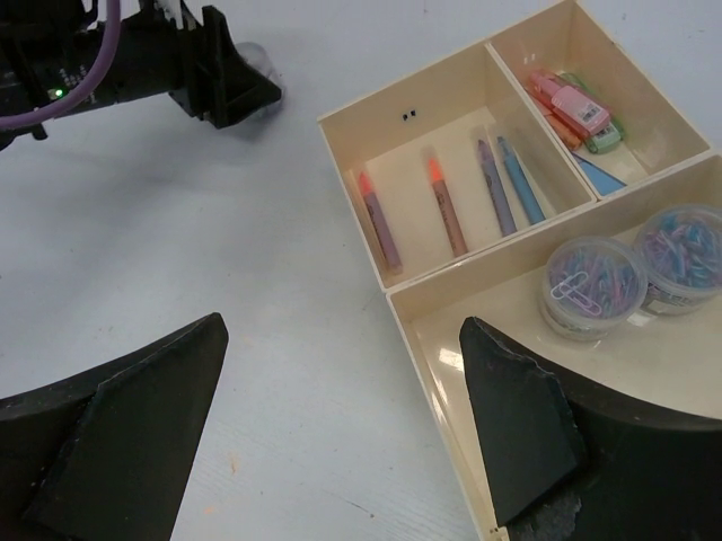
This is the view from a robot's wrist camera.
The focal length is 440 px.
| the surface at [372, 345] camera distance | 14.2 inches |
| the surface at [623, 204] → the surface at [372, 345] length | 8.1 inches |
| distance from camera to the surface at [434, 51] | 17.7 inches |
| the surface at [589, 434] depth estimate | 2.7 inches |
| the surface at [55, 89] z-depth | 12.7 inches |
